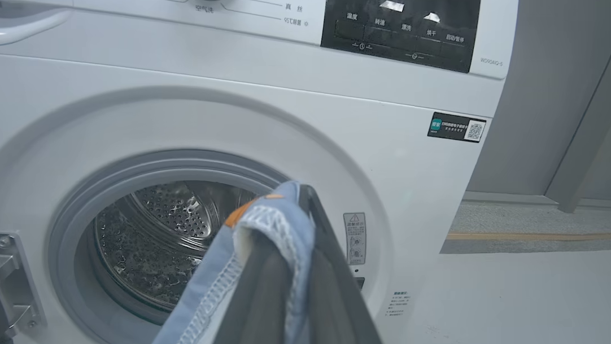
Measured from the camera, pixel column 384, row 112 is 252mm away.
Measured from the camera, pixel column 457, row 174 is 296mm away.
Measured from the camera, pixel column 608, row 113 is 1274mm away.
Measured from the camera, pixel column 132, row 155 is 237mm away.
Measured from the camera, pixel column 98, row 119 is 218mm away.
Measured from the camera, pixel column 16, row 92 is 186mm away.
